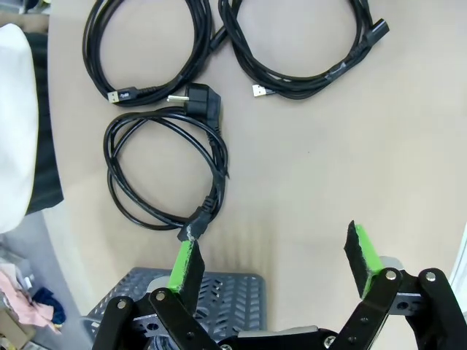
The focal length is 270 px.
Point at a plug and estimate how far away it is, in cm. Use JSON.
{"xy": [201, 101], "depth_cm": 25.2}
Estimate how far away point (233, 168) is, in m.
0.298
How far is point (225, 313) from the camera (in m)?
0.257
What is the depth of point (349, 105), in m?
0.263
